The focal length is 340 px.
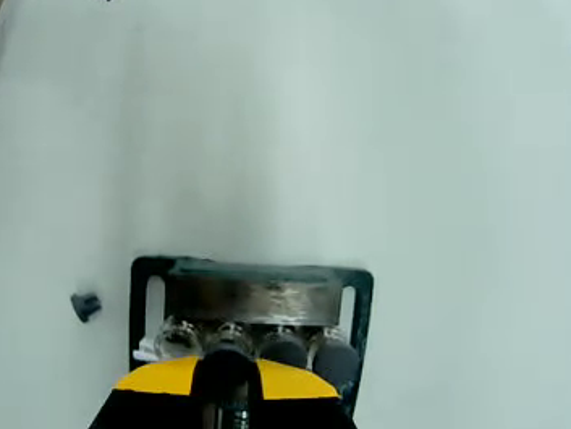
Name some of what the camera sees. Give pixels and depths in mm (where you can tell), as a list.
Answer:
- dark stopper (334, 356): 130 mm
- vials (243, 347)

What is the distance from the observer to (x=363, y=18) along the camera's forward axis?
20.9 cm

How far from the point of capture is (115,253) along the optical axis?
0.597 feet

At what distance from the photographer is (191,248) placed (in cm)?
18.8

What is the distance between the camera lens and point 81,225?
0.589 feet

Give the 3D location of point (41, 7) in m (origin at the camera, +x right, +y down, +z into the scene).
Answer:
(-0.182, -0.163, 0.180)

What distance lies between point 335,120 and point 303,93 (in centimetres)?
2.6

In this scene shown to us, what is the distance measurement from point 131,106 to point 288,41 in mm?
108

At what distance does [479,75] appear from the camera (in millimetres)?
219

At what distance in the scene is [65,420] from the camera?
17.1cm

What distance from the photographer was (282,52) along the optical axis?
7.87 inches

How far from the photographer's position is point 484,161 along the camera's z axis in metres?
0.21

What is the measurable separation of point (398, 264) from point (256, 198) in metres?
0.10

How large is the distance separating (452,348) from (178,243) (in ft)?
0.64

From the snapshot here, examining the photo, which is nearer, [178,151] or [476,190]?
[178,151]

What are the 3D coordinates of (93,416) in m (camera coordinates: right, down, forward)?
(-0.120, 0.140, 0.175)

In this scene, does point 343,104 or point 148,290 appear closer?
point 148,290
